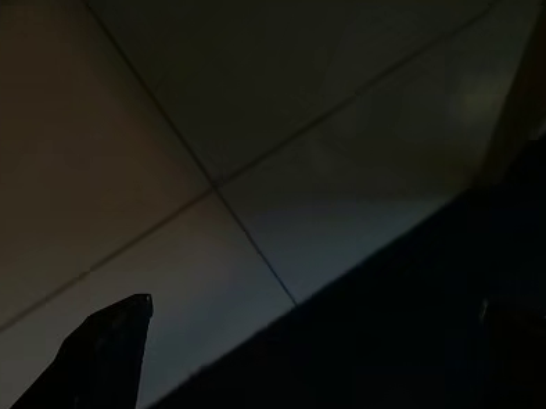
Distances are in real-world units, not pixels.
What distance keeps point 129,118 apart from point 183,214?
13.8 cm

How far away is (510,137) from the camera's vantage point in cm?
52.9

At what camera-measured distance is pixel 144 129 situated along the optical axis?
690 mm

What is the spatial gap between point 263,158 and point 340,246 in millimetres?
140

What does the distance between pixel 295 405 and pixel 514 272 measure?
0.974 feet

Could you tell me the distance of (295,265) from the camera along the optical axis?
0.652 metres

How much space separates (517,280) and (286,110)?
34.1 centimetres

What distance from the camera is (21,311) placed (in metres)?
0.628

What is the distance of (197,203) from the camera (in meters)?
0.668

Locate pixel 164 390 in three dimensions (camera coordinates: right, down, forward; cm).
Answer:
(-12.1, 20.7, 60.9)

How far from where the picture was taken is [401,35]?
0.727m

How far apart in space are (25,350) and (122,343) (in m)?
0.599

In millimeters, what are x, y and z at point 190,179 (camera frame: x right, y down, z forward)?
(-98, -28, 675)

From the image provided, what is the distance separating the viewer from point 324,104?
27.66 inches

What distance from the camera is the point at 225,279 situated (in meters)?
0.646

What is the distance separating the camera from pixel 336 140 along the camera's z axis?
2.269ft

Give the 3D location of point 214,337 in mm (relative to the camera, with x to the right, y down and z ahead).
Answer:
(-67, 152, 627)

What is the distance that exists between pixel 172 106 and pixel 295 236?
0.221 m
